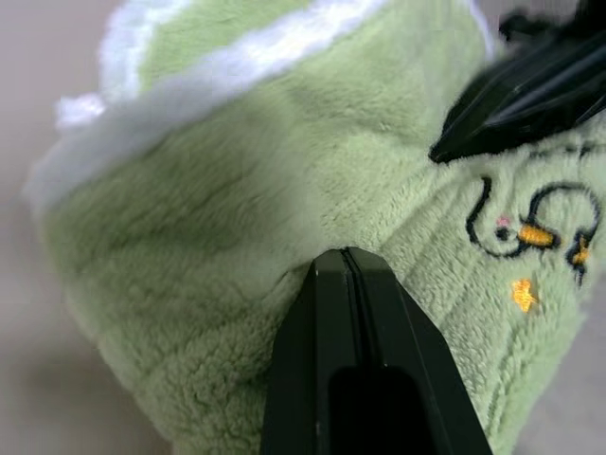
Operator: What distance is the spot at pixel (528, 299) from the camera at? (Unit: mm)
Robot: About 103 mm.
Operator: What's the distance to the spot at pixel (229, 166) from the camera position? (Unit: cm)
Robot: About 8.3 cm.
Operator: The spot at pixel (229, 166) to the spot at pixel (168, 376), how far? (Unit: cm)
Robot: About 4.5 cm.
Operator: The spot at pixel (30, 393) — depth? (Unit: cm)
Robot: About 9.0 cm.
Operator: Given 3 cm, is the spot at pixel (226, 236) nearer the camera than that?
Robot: No.
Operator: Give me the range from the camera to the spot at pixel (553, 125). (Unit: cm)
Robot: About 11.3 cm.
